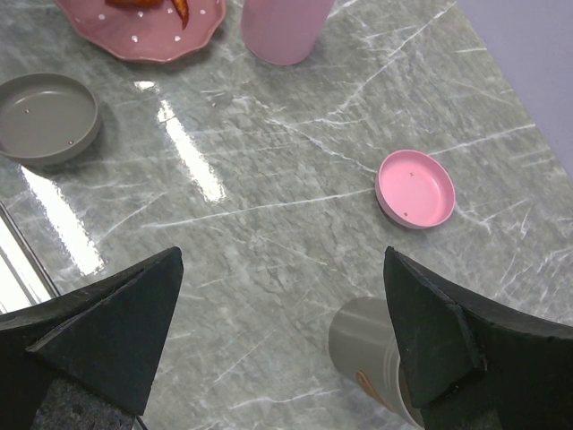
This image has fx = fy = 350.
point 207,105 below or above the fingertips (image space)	above
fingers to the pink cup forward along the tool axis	34.5 centimeters
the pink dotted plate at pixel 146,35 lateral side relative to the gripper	left
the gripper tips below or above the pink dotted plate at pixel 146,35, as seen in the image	below
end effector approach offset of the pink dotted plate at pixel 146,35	35.7 centimeters
